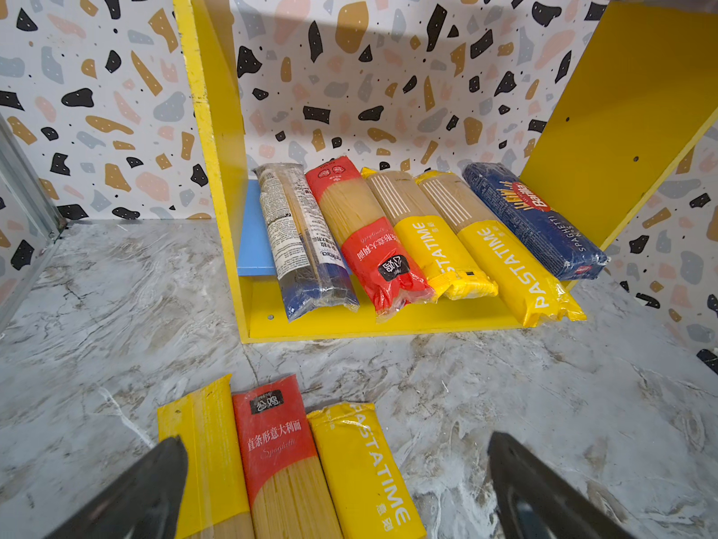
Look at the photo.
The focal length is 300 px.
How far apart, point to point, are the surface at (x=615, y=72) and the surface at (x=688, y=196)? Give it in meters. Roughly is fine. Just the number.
0.39

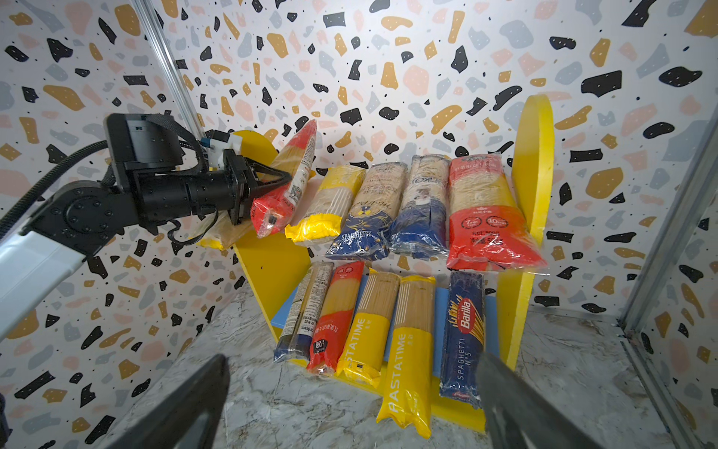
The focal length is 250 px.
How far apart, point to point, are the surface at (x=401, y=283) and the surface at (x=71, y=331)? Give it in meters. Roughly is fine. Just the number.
0.79

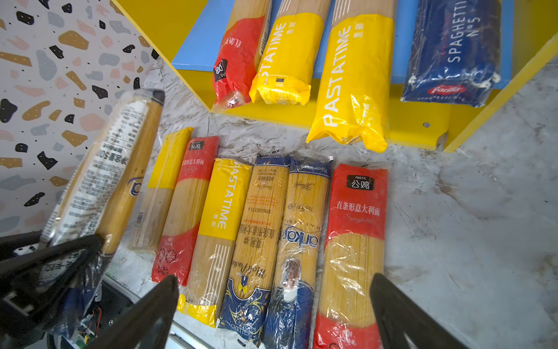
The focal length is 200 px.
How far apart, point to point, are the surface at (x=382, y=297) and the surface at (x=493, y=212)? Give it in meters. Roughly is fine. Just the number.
0.32

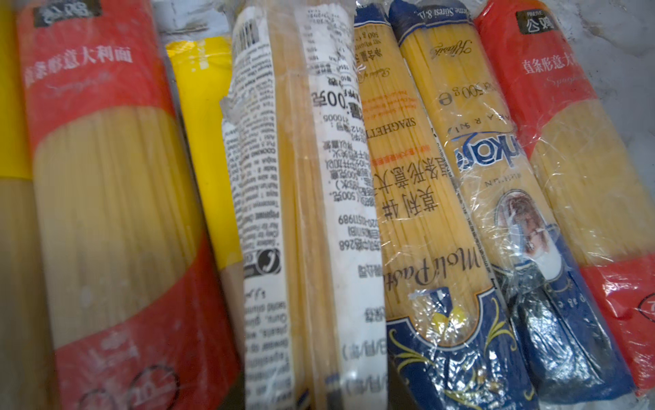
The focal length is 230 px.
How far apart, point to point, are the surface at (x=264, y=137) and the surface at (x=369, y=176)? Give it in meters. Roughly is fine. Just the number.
0.04

